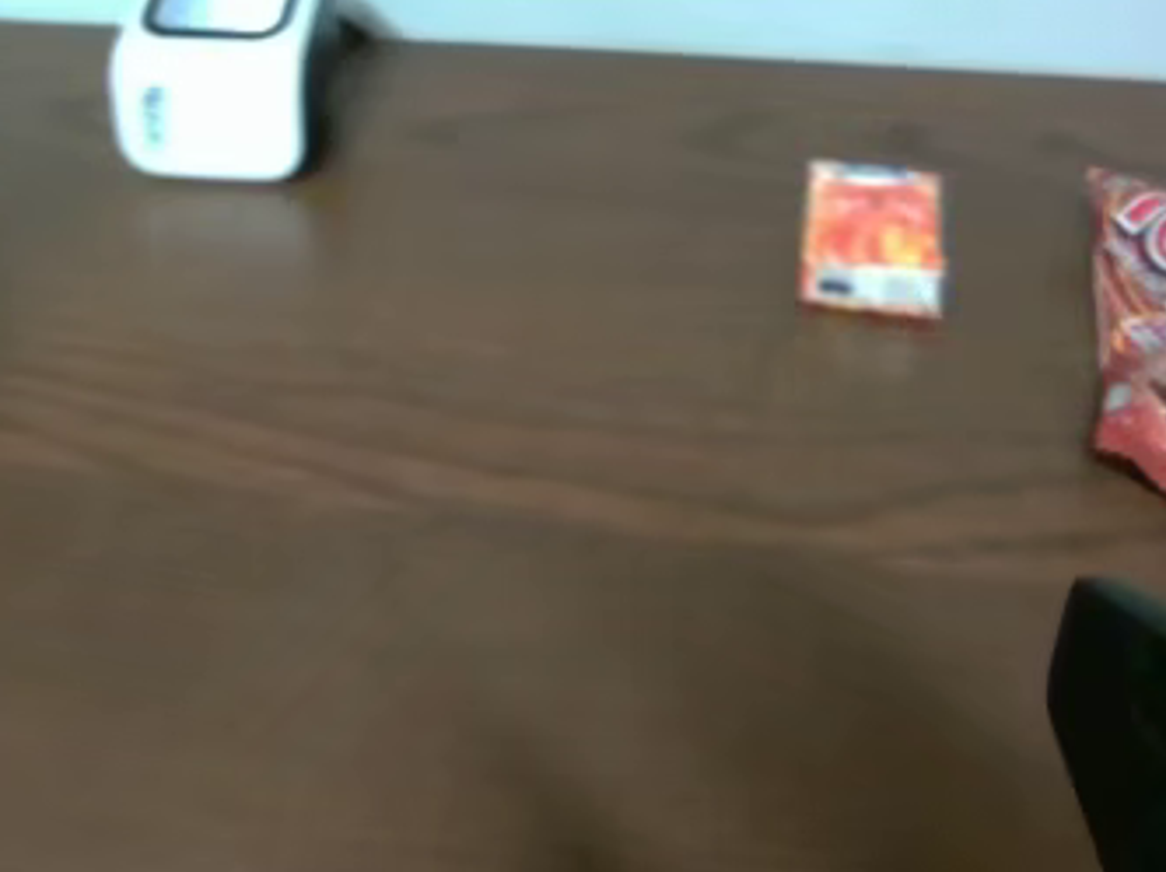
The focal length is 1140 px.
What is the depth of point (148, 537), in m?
0.36
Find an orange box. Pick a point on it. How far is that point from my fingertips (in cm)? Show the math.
Where the fingertips would meet: at (446, 710), depth ≈ 9.5 cm
Orange box: at (873, 264), depth ≈ 43.0 cm
Forward = object depth - fingertip depth = 43.0 - 9.5 = 33.5 cm
Right of the fingertips ≈ 16.1 cm
Down from the fingertips ≈ -4.6 cm
Straight-line distance = √(forward² + right² + down²) = √(33.5² + 16.1² + (-4.6)²) = 37.5 cm
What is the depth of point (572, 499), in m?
0.37
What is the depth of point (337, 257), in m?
0.48
